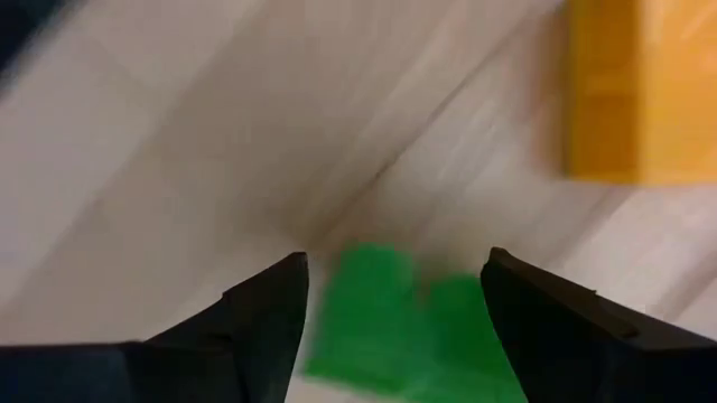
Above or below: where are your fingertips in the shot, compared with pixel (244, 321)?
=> above
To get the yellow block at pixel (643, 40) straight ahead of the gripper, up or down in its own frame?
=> up
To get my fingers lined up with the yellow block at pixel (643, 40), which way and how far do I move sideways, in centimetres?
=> right: 6.5 cm
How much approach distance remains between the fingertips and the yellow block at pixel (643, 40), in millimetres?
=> around 9 mm
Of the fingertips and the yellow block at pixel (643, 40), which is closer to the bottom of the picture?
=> the fingertips
